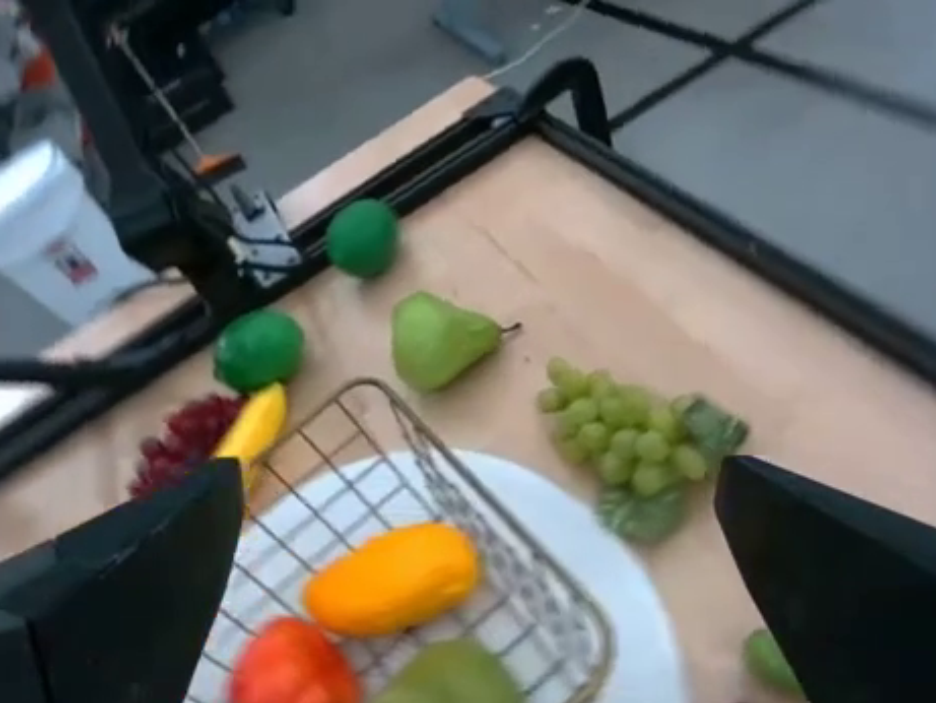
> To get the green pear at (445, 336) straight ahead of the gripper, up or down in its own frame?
down
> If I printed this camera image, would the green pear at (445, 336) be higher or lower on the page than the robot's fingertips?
higher
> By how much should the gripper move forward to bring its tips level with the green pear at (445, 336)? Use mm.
372
